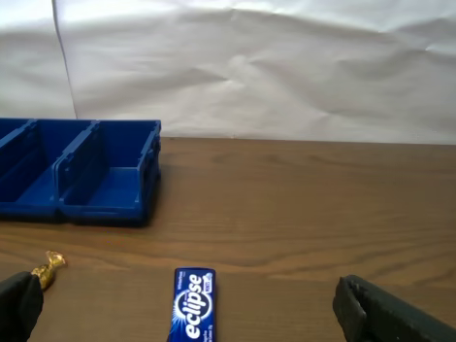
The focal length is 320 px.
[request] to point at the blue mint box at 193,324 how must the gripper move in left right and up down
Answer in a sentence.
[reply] The gripper is lined up with the blue mint box at 193,324 once it moves 0.1cm to the right and 14.5cm down.
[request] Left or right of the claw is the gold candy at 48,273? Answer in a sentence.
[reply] With respect to the fingers, the gold candy at 48,273 is located on the left.
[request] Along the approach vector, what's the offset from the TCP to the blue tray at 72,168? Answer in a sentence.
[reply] The approach-axis offset between the TCP and the blue tray at 72,168 is 26.9cm.
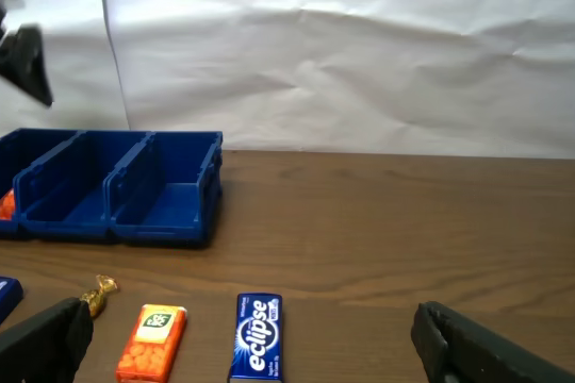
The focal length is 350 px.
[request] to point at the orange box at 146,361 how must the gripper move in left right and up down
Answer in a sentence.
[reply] The gripper is lined up with the orange box at 146,361 once it moves 8.1cm to the left and 15.3cm down.
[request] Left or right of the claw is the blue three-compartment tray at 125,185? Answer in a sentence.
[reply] With respect to the fingers, the blue three-compartment tray at 125,185 is located on the left.
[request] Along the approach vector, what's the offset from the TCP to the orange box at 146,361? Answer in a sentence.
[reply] The approach-axis offset between the TCP and the orange box at 146,361 is 9.1cm.
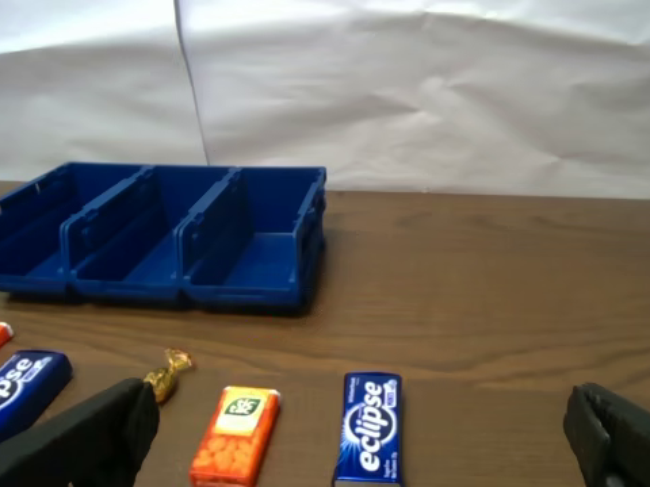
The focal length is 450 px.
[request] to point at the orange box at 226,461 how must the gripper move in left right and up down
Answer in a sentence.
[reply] The gripper is lined up with the orange box at 226,461 once it moves 8.0cm to the left and 15.3cm down.
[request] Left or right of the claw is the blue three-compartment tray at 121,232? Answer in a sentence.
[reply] With respect to the fingers, the blue three-compartment tray at 121,232 is located on the left.
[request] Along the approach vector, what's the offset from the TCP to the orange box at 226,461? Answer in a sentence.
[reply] The approach-axis offset between the TCP and the orange box at 226,461 is 8.9cm.
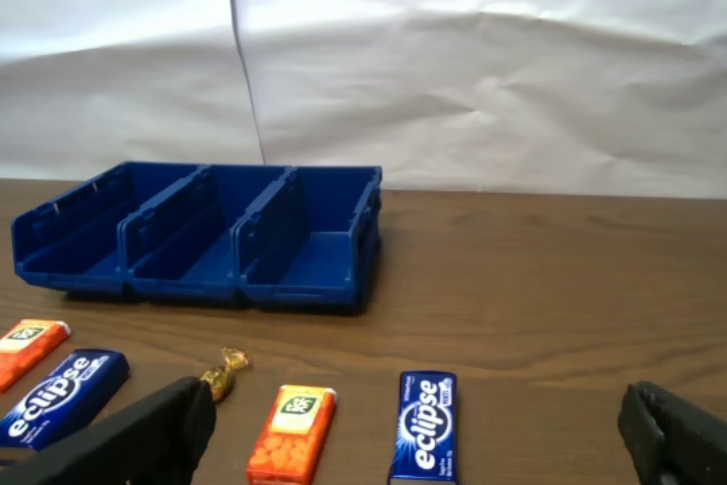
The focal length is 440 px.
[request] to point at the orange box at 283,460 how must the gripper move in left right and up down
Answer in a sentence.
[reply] The gripper is lined up with the orange box at 283,460 once it moves 8.0cm to the left and 15.3cm down.
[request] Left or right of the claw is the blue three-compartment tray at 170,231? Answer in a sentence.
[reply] With respect to the fingers, the blue three-compartment tray at 170,231 is located on the left.
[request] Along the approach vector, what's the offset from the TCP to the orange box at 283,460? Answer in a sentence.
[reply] The approach-axis offset between the TCP and the orange box at 283,460 is 8.9cm.
